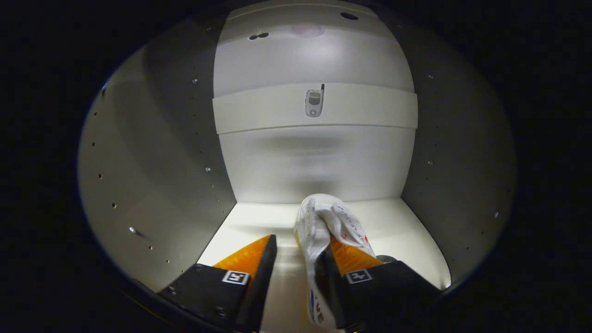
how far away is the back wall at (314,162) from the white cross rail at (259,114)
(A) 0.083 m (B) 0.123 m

(B) 0.123 m

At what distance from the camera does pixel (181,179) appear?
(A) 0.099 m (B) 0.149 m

(B) 0.149 m

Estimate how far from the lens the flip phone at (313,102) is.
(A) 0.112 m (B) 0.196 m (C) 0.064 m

(B) 0.196 m

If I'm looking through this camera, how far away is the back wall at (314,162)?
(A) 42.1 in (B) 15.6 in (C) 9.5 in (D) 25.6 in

(C) 9.5 in

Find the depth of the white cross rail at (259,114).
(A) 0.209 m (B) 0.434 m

(A) 0.209 m

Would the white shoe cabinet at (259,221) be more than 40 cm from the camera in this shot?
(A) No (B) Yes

(A) No

